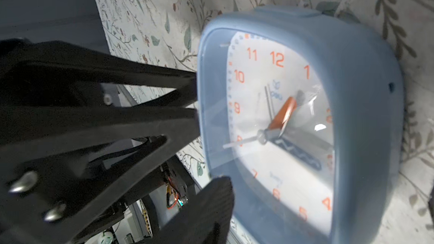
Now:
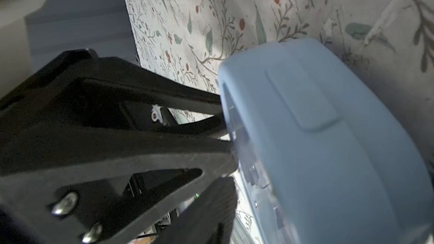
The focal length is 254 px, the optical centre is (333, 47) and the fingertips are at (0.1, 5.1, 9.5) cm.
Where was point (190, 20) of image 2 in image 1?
[167, 19]
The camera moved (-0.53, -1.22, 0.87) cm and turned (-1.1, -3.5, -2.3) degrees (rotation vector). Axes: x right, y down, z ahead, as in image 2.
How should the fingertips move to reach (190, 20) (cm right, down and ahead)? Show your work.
Match in image 1: (167, 19)
Lens distortion: small
Without the rotation = (167, 19) rotated by (1.1, 3.5, 2.3) degrees = (189, 9)
Parallax in y = 9 - 20 = -11 px
Pixels from centre = 9 - 47 = -38 px
Depth = (focal length * move down - pixels from centre * move ahead) / parallax = (254 * (-1.22) - (-38) * 0.87) / (-11) = (-309.88 - (-33.06)) / (-11) = -276.82 / (-11) = 25.2 cm
Right of the camera ≈ -14.3 cm
Down from the camera ≈ -2.5 cm
Offset = (right, down, depth) - fingertips = (-14.3, -2.5, 25.2) - (0.1, 5.1, 9.5) = (-14.4, -7.6, 15.7) cm
Would the fingertips close on that exact spot? no
